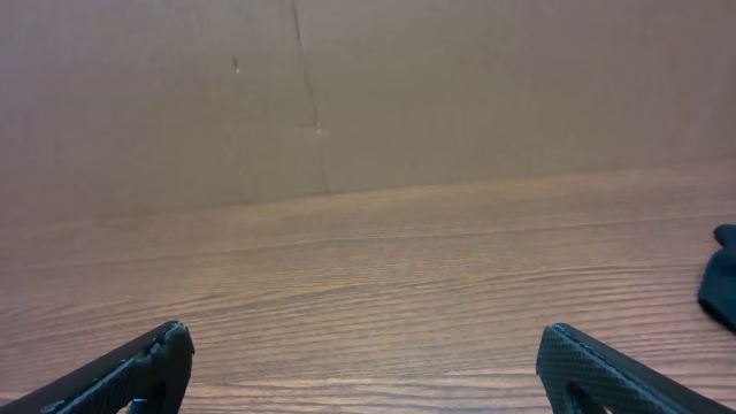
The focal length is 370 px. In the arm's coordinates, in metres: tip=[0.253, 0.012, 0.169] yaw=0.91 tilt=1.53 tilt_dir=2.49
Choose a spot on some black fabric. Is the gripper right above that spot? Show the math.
Black fabric: at (717, 293)
Where the gripper would land: below the image
Error right in the image ≈ 0.286 m
Error up in the image ≈ 0.187 m
Image right, in the arm's axes = (cos(yaw), sin(yaw)) = (cos(0.91), sin(0.91)) = (0.614, 0.790)
Image up, in the arm's axes = (-sin(yaw), cos(yaw)) = (-0.790, 0.614)
Move = error right · image right + error up · image up = 0.286 · (0.614, 0.790) + 0.187 · (-0.790, 0.614) = (0.028, 0.341) m
New position = tip + move = (0.253, 0.012) + (0.028, 0.341) = (0.281, 0.353) m
Distance to move = √(0.028² + 0.341²) = 0.342 m
Lined up (within 0.02 m)? 0.342 ≥ 0.02, so no
